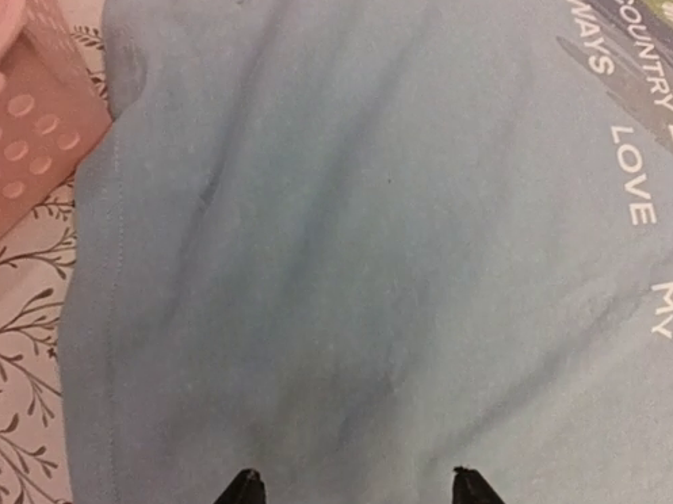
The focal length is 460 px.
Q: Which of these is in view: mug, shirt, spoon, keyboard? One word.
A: Shirt
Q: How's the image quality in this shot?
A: It's a bit soft and grainy, though the large printed letters are still readable.
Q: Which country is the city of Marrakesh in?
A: Marrakesh is in Morocco.
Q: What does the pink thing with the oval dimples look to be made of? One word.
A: Plastic
Q: Report the depth value at the T-shirt seen at x=362, y=209.
A: 16.0 cm
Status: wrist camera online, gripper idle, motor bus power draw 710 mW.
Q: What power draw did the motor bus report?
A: 710 mW
